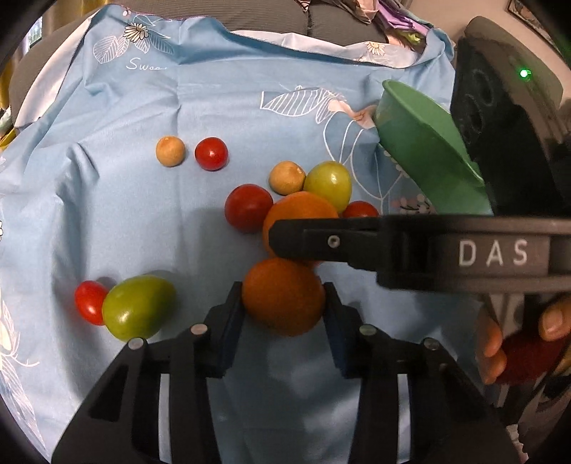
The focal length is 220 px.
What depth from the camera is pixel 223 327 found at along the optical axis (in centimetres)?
7.9

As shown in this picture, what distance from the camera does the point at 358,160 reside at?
19.3 cm

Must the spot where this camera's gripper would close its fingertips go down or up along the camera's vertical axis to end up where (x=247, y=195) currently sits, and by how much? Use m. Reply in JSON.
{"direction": "up", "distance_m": 0.058}

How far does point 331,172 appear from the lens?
136mm

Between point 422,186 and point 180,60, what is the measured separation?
465 mm

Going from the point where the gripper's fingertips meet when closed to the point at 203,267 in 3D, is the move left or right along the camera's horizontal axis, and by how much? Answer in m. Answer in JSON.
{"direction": "left", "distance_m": 0.052}

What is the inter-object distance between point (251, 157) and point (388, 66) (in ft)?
1.806

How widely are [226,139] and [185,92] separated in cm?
11.8

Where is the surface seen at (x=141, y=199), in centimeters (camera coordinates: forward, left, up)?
(14.1, 11.2, 2.6)

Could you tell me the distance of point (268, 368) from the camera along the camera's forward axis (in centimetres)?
10.6

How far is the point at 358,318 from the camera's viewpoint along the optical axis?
8.5 centimetres

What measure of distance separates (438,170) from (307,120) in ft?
0.480

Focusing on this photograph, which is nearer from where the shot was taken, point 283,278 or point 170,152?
point 283,278

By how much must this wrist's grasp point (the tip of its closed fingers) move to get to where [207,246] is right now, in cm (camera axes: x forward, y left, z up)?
(0.7, 5.1, 2.6)

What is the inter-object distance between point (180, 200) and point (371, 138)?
18.1 centimetres

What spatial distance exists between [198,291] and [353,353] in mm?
95

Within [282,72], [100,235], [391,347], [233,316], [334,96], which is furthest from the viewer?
[282,72]

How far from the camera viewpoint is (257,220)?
0.440 feet

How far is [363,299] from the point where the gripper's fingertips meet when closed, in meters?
0.055

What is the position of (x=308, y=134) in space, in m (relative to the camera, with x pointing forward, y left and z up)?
(0.211, -0.023, 0.103)

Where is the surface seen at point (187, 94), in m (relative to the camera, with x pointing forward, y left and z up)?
(0.212, 0.123, 0.173)

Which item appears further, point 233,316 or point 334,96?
point 334,96

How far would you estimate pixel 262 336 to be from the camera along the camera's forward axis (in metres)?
0.116

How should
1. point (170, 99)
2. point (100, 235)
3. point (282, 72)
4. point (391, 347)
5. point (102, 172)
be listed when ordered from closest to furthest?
point (391, 347)
point (100, 235)
point (102, 172)
point (170, 99)
point (282, 72)

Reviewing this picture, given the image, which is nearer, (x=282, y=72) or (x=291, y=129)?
(x=291, y=129)

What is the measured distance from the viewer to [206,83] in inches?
9.47

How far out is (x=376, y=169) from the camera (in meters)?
0.186
